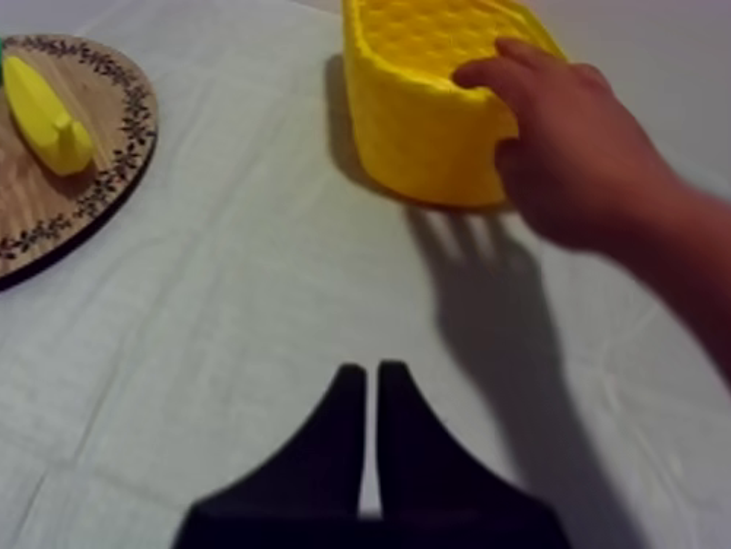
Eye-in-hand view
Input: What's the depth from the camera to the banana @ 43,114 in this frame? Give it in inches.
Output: roughly 12.2 in
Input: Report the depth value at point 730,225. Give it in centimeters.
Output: roughly 17.4 cm
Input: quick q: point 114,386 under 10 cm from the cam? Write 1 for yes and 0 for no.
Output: 0
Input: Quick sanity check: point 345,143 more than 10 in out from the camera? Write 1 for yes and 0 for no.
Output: 1
